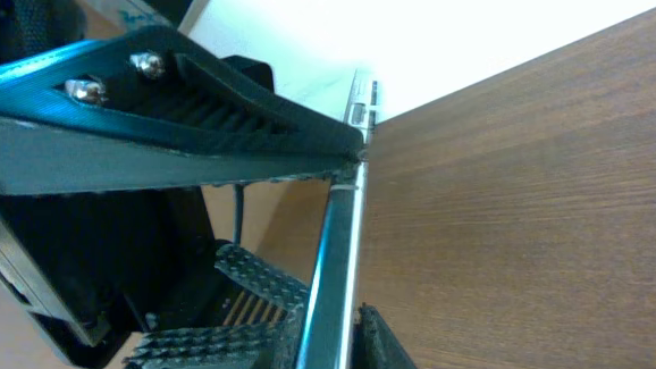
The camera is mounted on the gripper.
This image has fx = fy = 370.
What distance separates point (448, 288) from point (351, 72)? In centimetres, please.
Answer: Straight line: 41.2 cm.
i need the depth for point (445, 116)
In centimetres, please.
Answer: It's roughly 57.7 cm from the lens.
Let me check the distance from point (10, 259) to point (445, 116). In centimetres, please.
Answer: Roughly 56.4 cm in a straight line.
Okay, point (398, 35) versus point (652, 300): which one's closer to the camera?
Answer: Point (652, 300), it seems.
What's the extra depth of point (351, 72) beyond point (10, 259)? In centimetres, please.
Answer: About 54.8 cm.
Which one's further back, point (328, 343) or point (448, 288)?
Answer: Point (448, 288), by depth.
